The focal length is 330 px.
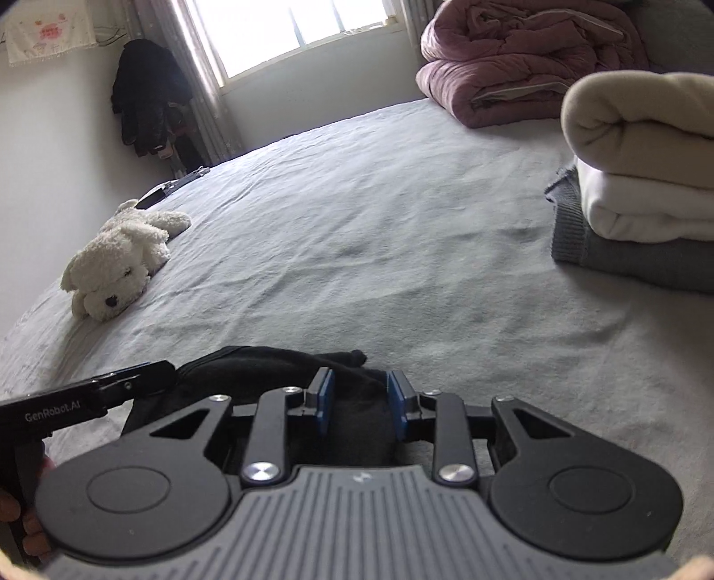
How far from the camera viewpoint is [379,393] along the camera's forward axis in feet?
0.481

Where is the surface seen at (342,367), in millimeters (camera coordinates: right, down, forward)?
(-8, 34, 155)

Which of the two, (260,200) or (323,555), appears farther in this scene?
(260,200)

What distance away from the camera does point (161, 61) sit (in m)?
1.605

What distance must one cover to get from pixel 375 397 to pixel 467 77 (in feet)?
2.041

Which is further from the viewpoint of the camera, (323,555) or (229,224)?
(229,224)

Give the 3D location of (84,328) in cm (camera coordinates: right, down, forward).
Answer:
(-43.1, 5.2, 38.6)

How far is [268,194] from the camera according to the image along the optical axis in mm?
562

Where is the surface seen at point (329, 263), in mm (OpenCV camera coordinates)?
(-27, -29, 295)

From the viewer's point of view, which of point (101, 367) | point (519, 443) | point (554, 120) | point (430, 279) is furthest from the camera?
point (554, 120)

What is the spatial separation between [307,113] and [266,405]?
2.409 m

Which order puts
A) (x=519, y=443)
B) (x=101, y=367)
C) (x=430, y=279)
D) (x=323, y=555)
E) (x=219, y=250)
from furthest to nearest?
(x=219, y=250), (x=101, y=367), (x=430, y=279), (x=519, y=443), (x=323, y=555)

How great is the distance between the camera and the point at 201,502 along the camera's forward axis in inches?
1.73

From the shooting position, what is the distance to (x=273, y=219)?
44.3cm

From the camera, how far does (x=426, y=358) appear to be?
179 mm

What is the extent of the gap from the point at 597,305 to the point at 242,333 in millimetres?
253

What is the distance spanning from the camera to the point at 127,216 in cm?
48.7

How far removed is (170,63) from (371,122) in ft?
6.414

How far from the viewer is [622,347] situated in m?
0.135

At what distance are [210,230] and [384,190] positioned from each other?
1.012 ft

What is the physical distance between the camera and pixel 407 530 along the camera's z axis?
4.2cm

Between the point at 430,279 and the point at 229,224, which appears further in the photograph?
the point at 229,224

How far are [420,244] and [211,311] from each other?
0.665ft
